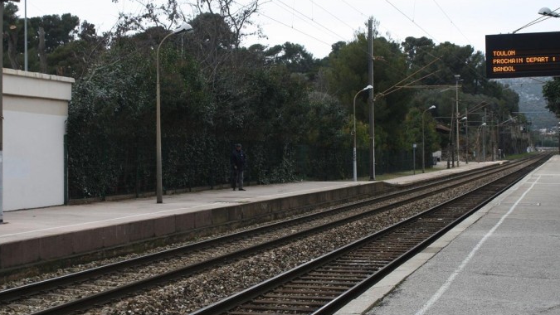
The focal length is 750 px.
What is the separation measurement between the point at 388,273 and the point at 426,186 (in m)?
29.8

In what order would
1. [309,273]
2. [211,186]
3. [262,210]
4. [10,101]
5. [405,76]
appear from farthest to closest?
[405,76]
[211,186]
[262,210]
[10,101]
[309,273]

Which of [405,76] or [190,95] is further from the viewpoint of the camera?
[405,76]

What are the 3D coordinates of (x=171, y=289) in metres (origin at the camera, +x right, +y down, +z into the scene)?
(-1.62, 1.97, 11.09)

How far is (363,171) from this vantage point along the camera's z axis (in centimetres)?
5324

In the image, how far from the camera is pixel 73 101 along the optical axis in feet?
76.2

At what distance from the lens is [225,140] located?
32.7m

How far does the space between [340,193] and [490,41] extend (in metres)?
18.5

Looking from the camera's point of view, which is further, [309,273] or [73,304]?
[309,273]

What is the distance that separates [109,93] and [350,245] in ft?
39.2

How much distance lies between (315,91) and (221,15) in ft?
80.2

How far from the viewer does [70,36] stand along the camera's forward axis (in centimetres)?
6823

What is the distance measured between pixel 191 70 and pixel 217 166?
4.99 meters

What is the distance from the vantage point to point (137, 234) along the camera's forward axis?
16.9 meters

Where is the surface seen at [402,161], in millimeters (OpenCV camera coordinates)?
(11034, 336, 67222)

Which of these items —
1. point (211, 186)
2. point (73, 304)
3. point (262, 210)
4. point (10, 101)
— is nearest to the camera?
point (73, 304)

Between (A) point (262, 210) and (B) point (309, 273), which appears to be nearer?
(B) point (309, 273)

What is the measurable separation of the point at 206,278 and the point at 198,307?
2.10 metres

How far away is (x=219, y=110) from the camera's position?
32413mm

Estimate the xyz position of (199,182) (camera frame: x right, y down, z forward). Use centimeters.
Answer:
(-331, 104, 3067)

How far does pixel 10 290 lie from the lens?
10.5 metres

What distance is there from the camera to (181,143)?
94.4ft

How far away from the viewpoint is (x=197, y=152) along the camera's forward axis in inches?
1181
